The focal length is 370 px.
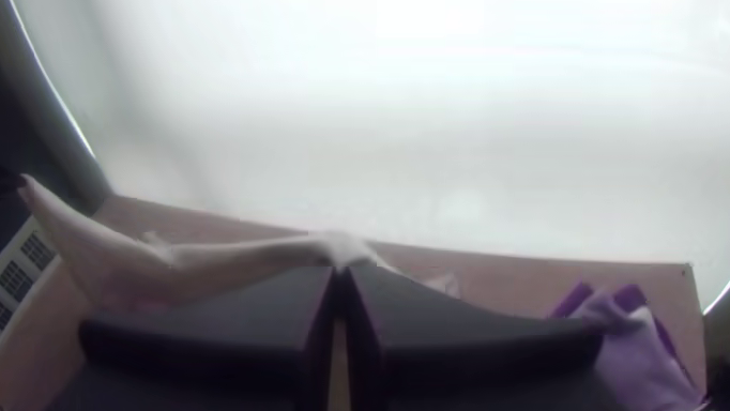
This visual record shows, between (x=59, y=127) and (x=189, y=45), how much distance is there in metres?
1.01

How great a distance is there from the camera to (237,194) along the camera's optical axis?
0.83m

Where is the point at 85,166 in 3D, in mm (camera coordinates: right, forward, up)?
(-1117, 1155, 129)

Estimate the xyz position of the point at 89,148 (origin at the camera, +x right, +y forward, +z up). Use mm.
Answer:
(-974, 1025, 180)

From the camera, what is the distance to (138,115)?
76.0 cm

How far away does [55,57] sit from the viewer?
0.73 metres

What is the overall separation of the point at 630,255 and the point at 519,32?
46.5cm

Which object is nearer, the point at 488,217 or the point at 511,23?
the point at 511,23

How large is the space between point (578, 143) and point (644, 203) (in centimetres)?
17.8

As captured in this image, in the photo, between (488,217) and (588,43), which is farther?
(488,217)

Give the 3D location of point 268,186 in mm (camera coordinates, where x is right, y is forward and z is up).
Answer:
(-206, 767, 38)

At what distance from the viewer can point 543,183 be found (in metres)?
0.53

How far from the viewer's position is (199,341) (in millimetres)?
38

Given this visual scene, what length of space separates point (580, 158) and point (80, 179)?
178.4 centimetres

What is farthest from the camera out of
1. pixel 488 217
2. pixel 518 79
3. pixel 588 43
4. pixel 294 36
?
pixel 488 217

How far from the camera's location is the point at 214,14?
0.50 meters

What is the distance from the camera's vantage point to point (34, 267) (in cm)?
82.8

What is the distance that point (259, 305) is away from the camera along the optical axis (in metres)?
0.06

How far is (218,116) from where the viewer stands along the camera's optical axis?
2.178ft

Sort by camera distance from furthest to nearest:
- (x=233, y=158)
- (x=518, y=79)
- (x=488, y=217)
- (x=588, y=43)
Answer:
1. (x=233, y=158)
2. (x=488, y=217)
3. (x=518, y=79)
4. (x=588, y=43)

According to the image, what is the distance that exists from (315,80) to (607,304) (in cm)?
48.6

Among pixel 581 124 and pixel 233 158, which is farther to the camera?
pixel 233 158

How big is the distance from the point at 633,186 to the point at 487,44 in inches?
12.79
